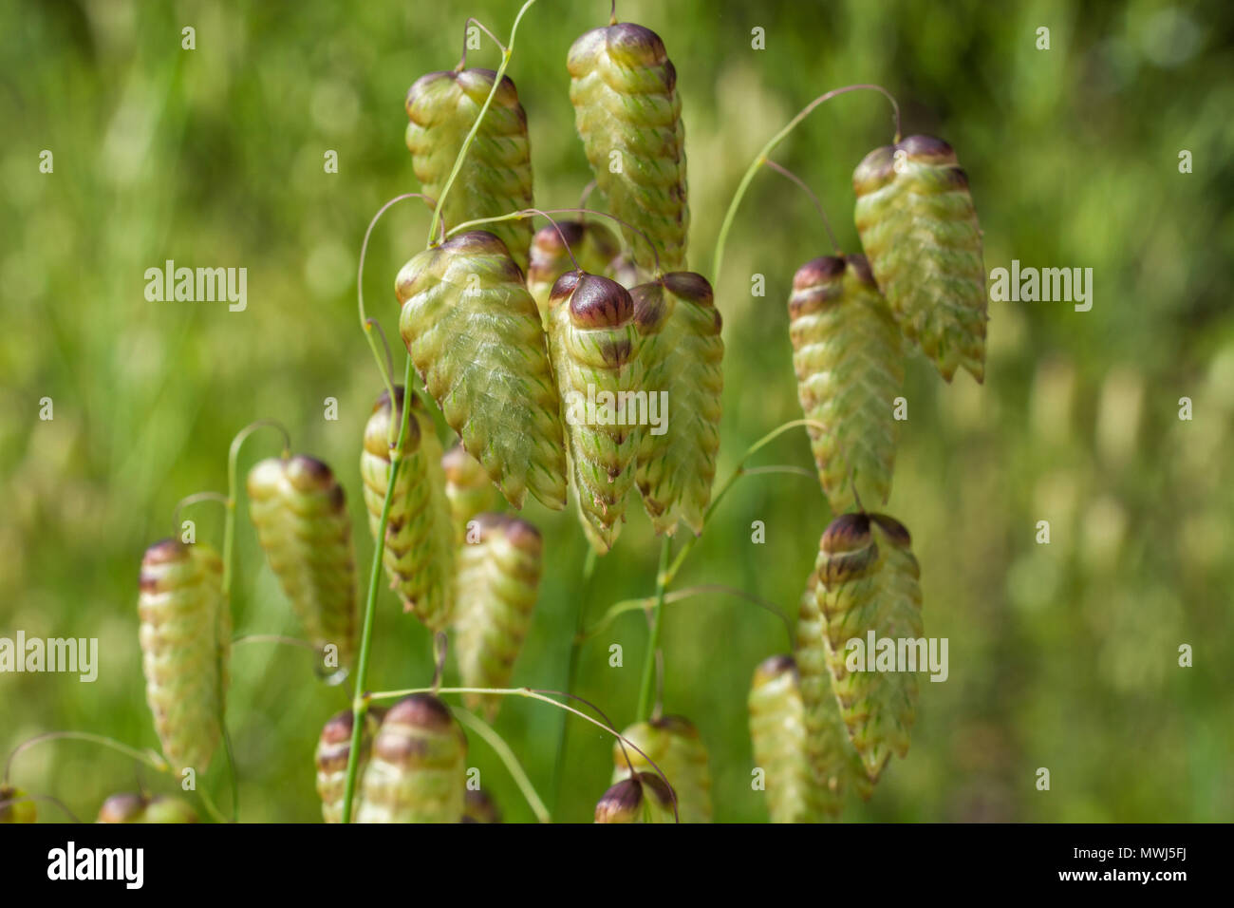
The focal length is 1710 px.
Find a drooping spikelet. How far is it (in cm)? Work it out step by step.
Pixel: (597, 395)
Edges: (588, 274), (607, 549)
Size in the image = √((607 - 588)² + (549 - 274)²) = 276 px
Actual size ≈ 1.6 cm
Distance = focal length × actual size / size in the image = 1710 × 1.6 / 276 = 9.9 cm
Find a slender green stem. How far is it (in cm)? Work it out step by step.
Pixel: (373, 605)
Edges: (344, 821), (410, 357)
Size in the image = √((410 - 344)² + (821 - 357)²) = 469 px
Actual size ≈ 3.1 cm
Distance = focal length × actual size / size in the image = 1710 × 3.1 / 469 = 11.3 cm
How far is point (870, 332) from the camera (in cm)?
12.4
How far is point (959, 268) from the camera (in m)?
0.119
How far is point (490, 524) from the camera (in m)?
0.138
